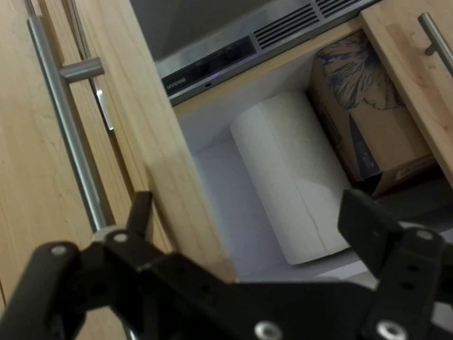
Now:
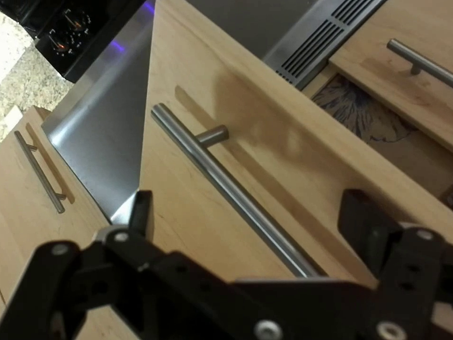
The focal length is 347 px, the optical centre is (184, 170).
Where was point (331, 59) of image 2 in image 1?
[362, 12]
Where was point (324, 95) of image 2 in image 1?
[340, 45]
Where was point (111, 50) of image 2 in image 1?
out of view
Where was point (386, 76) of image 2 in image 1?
[403, 47]
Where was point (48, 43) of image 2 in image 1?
out of view
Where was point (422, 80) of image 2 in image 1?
[430, 62]
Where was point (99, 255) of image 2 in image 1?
on the gripper
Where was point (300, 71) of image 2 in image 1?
[330, 13]
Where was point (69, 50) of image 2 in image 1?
out of view
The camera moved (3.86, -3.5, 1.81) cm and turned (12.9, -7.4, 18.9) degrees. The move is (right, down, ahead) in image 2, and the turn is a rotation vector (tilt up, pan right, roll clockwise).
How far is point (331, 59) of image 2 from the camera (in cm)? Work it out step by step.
In image 1: (362, 12)
Lens distortion: small
Without the rotation = (362, 12) rotated by (-12.9, 7.4, -18.9) degrees = (354, 37)
Shift in x = 354 - 331 = 23 px
Pixels from centre = 354 - 184 = 170 px
Depth = (focal length * move right - pixels from centre * move ahead) / shift = (347 * 3.86 - 170 * 1.81) / 23 = (1339.42 - 307.7) / 23 = 1031.72 / 23 = 44.9 cm
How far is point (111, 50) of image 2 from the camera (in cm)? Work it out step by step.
In image 1: out of view, so can't triangulate
Estimated depth: about 41.5 cm
